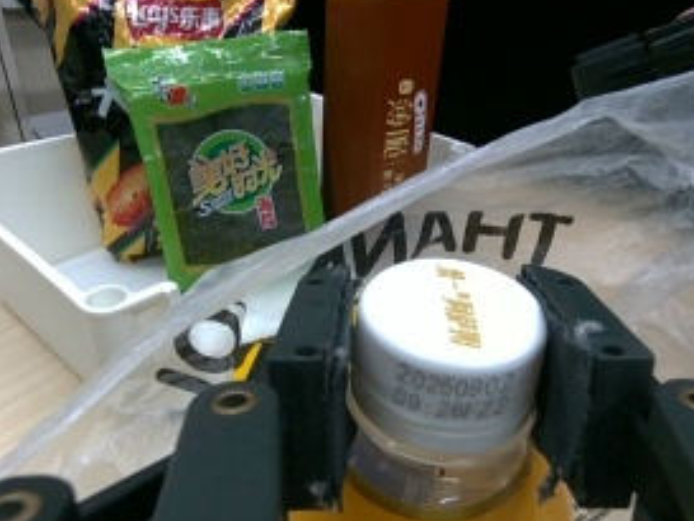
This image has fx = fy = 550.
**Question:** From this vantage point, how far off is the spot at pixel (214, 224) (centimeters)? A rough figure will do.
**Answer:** 35

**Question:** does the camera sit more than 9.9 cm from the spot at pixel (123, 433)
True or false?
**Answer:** True.

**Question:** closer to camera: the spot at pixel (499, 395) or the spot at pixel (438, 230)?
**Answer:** spot at pixel (499, 395)

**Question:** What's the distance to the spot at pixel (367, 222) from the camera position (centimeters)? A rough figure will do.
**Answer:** 19

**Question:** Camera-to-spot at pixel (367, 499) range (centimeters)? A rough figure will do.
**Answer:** 8

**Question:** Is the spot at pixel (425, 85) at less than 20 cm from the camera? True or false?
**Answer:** False.

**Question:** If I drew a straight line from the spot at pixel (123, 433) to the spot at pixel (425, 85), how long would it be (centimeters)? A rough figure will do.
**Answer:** 26

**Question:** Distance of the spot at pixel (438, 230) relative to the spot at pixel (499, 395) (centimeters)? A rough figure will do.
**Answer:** 18

